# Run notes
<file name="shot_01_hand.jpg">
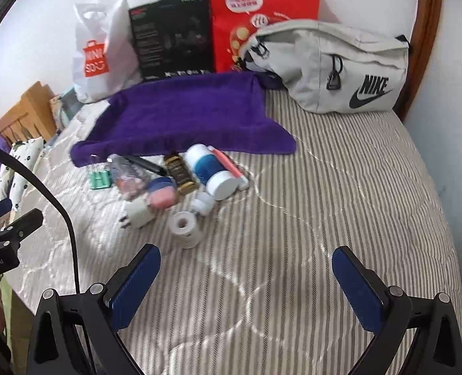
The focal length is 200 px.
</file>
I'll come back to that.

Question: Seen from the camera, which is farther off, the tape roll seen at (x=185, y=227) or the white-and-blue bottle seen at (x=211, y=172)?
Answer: the white-and-blue bottle

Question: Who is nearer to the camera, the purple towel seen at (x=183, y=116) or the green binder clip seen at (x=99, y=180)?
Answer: the green binder clip

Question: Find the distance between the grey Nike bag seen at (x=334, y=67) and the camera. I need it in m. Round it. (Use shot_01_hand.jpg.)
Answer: 0.26 m

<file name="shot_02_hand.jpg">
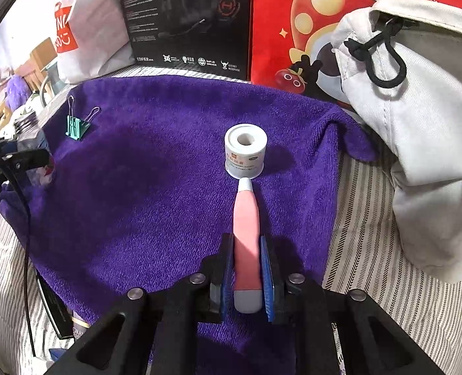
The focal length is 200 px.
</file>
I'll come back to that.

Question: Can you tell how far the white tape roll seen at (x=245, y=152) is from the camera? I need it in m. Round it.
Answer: 0.13 m

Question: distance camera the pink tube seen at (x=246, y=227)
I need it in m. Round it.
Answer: 0.12 m

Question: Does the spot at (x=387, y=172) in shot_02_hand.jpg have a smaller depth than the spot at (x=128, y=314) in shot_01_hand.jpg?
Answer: no

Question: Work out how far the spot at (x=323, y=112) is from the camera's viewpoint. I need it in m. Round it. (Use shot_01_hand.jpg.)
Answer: 0.33 m

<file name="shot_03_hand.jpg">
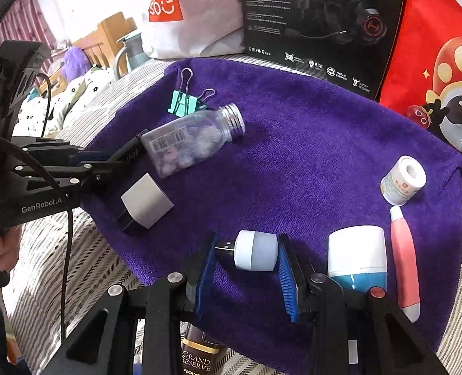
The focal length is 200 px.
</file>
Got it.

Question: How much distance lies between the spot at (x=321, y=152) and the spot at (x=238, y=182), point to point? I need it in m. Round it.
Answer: 0.08 m

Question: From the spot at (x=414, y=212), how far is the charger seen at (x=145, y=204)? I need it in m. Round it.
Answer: 0.21 m

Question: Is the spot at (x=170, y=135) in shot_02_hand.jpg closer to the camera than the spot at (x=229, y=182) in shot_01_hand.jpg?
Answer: yes

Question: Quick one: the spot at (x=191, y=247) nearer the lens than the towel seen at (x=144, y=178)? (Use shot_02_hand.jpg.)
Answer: yes

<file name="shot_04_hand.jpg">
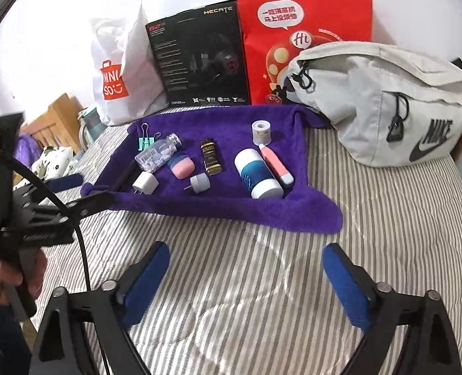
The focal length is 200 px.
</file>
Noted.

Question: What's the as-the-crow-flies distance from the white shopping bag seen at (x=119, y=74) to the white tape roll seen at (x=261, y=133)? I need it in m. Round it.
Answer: 0.35 m

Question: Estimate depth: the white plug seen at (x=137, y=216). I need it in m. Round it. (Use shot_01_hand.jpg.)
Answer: 0.22 m

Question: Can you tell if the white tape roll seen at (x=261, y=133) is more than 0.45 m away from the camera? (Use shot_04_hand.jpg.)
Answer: no

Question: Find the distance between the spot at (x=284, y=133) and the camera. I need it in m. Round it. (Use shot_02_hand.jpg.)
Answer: 0.16 m

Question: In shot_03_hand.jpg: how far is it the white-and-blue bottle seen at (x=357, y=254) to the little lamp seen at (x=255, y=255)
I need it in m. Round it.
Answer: 0.05 m

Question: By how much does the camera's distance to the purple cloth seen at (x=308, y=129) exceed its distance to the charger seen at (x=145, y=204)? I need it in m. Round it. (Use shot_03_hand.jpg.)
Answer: 0.04 m

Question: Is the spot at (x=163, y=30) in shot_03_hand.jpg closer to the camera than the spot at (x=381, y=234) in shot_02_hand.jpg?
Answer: no

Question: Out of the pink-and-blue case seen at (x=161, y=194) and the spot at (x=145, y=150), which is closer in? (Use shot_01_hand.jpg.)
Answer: the pink-and-blue case seen at (x=161, y=194)

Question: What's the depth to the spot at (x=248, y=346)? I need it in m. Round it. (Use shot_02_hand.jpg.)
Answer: 0.09 m

